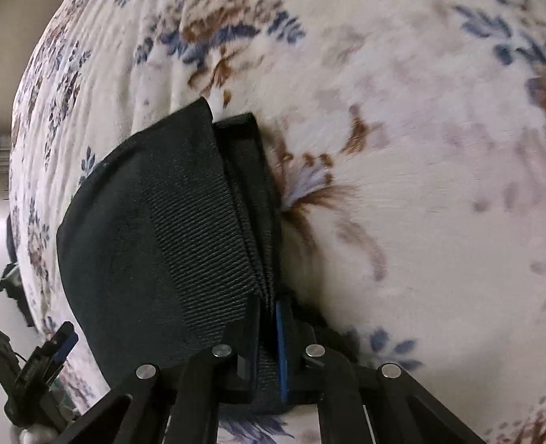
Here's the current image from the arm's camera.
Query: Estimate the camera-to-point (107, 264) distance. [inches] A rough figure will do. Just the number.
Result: 6
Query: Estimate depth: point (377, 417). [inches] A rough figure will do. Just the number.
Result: 2
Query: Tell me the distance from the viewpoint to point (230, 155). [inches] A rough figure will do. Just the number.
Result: 5
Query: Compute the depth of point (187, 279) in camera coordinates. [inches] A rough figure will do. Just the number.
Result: 5
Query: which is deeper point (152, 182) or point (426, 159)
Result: point (152, 182)
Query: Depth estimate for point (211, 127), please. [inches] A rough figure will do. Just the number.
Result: 5
